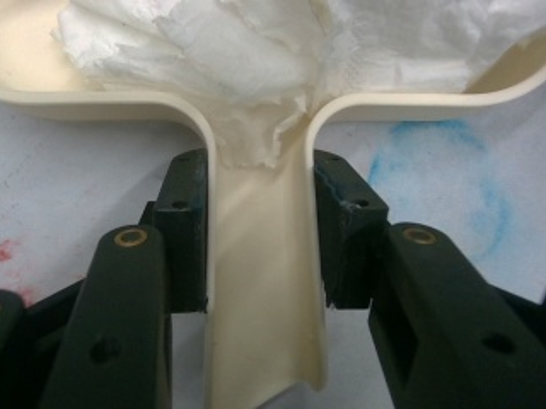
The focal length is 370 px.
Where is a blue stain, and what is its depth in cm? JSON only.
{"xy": [432, 179], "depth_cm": 11.4}
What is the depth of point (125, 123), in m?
0.111
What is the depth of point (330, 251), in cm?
7.9
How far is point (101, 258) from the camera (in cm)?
6.5
